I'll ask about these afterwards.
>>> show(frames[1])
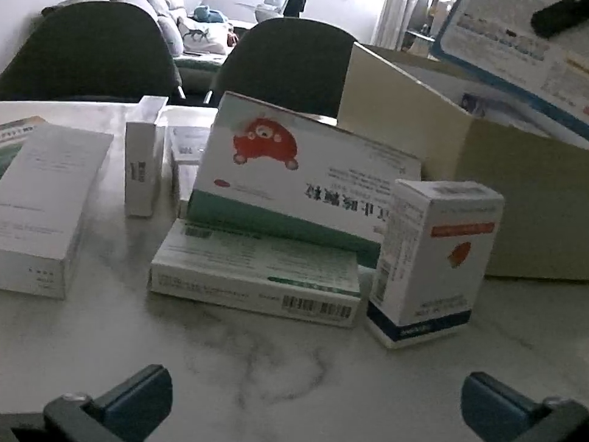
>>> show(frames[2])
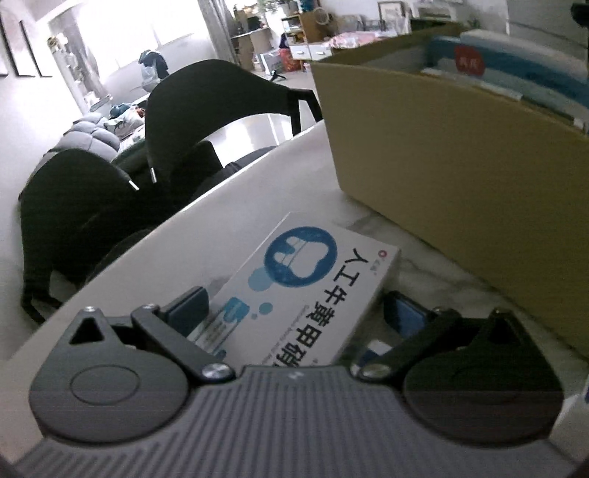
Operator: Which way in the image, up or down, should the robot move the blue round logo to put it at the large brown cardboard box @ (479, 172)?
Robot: up
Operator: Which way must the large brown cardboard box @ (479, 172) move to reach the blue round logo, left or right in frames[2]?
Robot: left
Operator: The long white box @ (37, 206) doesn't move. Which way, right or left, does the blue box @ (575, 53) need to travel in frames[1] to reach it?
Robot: left
